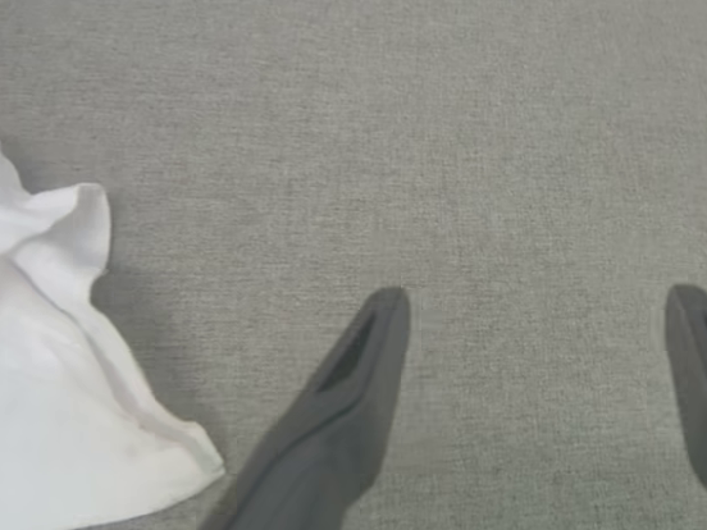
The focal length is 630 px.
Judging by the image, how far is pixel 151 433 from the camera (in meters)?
0.208

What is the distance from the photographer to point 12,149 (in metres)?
0.260

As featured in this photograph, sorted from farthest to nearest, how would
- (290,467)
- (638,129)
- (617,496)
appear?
1. (638,129)
2. (617,496)
3. (290,467)

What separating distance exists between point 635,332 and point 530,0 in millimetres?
173

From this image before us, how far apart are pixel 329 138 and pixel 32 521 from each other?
14.7cm

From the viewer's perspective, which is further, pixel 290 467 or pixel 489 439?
pixel 489 439

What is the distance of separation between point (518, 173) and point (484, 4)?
3.99 inches

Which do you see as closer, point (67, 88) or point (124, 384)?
point (124, 384)

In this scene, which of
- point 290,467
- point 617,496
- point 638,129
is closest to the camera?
point 290,467

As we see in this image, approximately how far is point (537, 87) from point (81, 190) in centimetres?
17.0

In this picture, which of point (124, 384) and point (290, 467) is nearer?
point (290, 467)

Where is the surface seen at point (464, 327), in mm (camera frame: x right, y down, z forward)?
(36, 21, 210)

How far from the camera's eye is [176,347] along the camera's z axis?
22.0 centimetres

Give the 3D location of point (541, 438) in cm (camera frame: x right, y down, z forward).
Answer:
(5.7, 5.4, 19.3)

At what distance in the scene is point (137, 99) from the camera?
0.881ft

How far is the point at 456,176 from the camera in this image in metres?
0.237

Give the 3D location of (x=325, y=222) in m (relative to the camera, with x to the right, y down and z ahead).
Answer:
(-0.009, -0.015, 0.234)

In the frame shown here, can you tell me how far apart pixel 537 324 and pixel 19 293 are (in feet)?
0.501

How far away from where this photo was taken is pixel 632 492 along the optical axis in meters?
0.183

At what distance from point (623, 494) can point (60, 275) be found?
17.5 cm

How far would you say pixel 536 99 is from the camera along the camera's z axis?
253 millimetres

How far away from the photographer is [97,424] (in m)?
0.205

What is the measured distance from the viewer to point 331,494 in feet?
0.256
